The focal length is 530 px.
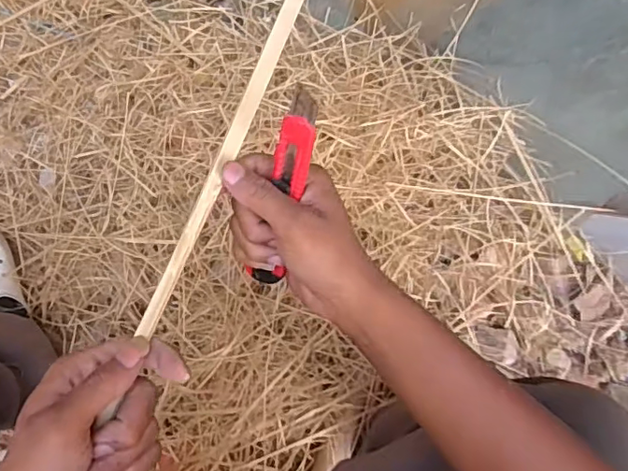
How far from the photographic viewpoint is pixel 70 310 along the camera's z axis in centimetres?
80.1

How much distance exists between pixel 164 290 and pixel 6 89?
0.81 metres

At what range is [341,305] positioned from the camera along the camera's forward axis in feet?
1.16

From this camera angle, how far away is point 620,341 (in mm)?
1035

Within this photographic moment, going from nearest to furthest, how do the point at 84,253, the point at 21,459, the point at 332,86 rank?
the point at 21,459
the point at 84,253
the point at 332,86

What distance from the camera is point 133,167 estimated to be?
846 millimetres

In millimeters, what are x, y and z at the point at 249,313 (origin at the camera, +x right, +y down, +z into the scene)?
(-106, 116, 830)

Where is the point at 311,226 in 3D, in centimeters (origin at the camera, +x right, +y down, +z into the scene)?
(-0.4, -0.6, 32.8)

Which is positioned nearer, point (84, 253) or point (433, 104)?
point (84, 253)

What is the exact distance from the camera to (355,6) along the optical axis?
1.06 meters

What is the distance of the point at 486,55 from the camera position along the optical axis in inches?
38.83

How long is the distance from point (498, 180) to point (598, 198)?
15.0 centimetres

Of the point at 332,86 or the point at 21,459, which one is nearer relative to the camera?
the point at 21,459

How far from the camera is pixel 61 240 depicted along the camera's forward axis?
32.64 inches

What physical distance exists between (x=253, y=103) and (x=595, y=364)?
858mm

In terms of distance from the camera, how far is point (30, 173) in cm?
86.7

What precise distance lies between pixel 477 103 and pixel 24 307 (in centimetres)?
81.9

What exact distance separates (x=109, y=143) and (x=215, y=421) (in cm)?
47.4

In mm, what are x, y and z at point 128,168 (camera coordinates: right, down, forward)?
(-311, -111, 842)

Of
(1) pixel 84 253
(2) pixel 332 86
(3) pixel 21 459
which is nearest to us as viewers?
(3) pixel 21 459

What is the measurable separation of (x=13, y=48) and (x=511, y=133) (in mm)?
915

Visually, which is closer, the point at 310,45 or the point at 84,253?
the point at 84,253

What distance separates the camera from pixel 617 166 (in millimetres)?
972
